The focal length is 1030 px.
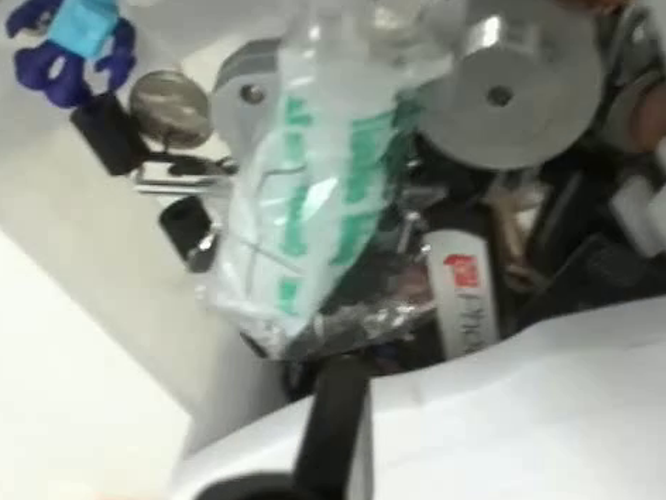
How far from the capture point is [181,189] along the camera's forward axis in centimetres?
27.3

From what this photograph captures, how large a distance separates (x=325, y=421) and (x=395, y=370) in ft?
0.527

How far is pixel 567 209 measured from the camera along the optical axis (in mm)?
244

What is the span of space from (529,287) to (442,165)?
4.1 centimetres

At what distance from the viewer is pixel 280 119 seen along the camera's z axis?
209 mm

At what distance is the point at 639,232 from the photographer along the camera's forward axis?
0.239 metres

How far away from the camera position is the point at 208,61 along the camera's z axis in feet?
0.822

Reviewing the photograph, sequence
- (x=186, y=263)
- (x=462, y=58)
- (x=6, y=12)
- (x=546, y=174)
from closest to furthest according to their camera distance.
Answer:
(x=6, y=12), (x=462, y=58), (x=546, y=174), (x=186, y=263)

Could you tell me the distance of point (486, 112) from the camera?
23.0 centimetres

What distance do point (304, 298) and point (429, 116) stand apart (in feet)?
0.168

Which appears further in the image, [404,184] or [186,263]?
[186,263]

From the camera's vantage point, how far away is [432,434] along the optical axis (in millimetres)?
241

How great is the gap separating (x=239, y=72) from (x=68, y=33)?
3.7cm

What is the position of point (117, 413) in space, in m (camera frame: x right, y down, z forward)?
(-0.107, 0.083, 0.536)

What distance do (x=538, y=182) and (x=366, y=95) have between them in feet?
0.202

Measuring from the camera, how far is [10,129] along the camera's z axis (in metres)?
0.248

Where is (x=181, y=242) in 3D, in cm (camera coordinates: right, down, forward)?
(-3.9, -0.2, 27.8)

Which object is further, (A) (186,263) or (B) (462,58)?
(A) (186,263)

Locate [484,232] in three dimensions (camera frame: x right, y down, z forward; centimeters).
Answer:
(3.7, -0.4, 25.1)

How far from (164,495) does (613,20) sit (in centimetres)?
43.0

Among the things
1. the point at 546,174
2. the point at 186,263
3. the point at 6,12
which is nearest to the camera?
the point at 6,12

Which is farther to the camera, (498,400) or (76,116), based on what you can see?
(76,116)

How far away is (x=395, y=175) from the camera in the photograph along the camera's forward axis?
0.768 feet
